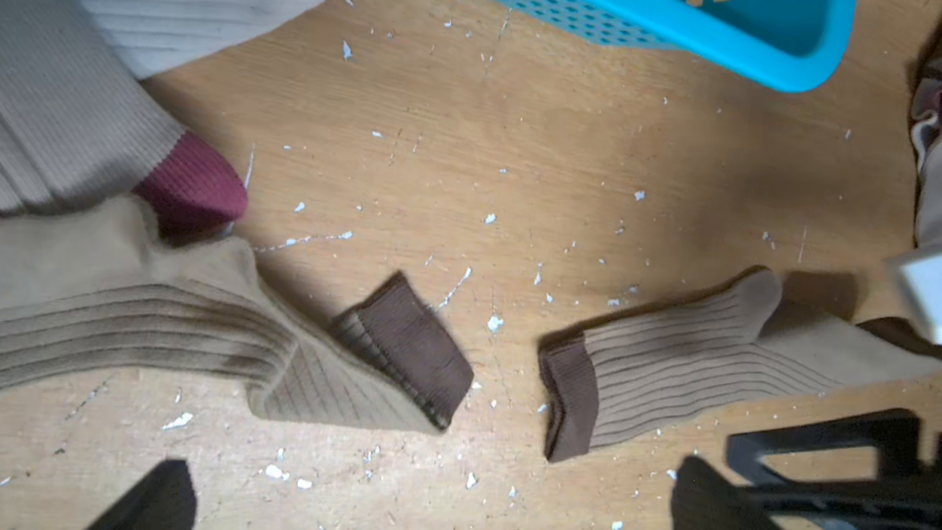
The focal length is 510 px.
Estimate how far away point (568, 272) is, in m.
0.292
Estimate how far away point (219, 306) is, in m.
0.215
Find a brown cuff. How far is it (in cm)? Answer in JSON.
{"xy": [565, 364], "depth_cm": 29.3}
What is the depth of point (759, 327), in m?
0.358
